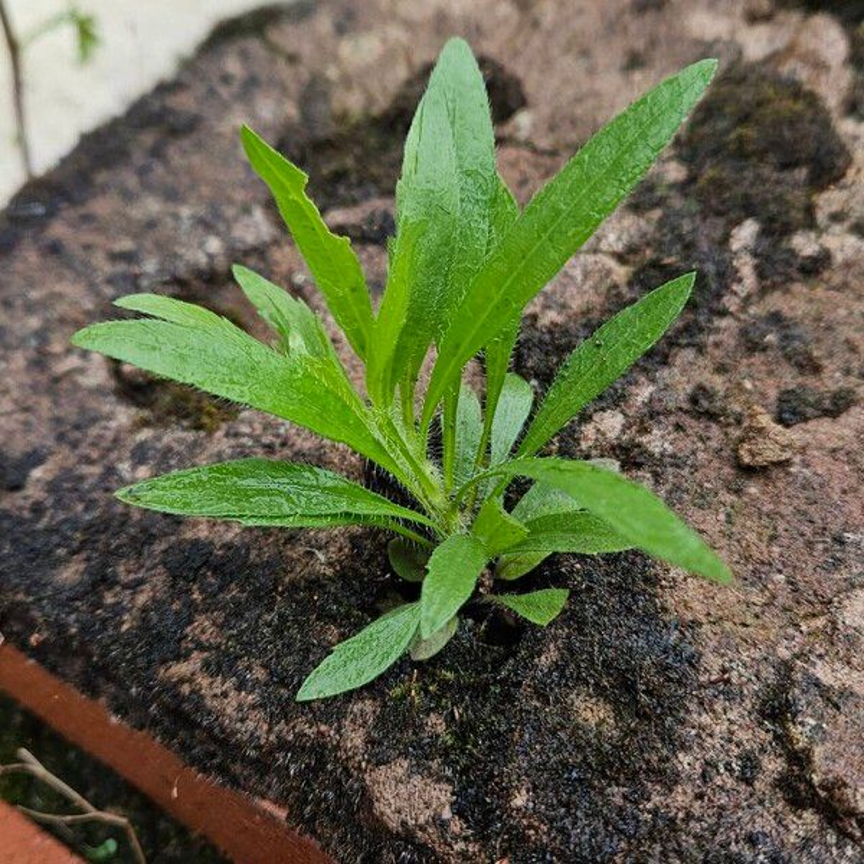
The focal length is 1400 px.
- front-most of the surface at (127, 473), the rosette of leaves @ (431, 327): the rosette of leaves @ (431, 327)
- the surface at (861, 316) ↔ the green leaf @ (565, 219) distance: 8.6 centimetres
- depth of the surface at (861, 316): 27.0 centimetres
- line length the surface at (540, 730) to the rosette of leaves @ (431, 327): 6.9 centimetres
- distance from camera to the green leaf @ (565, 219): 21.2 centimetres
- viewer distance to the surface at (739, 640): 23.4 centimetres
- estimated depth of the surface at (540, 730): 23.1 centimetres
